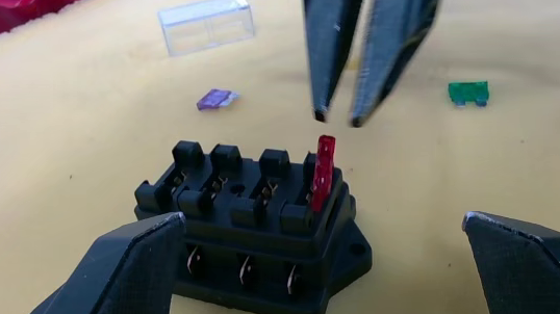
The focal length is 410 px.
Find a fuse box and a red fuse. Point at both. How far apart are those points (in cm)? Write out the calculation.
Fuse box: at (249, 236), depth ≈ 12.4 cm
Red fuse: at (323, 168), depth ≈ 12.2 cm
Offset across the image ≈ 3.0 cm
Depth offset = 12.4 - 12.2 = 0.2 cm
Straight-line distance = √(offset across the image² + depth offset²) = √(3.0² + 0.2²) = 3.0 cm
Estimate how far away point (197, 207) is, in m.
0.128
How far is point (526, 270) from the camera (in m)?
0.076
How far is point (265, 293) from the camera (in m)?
0.127
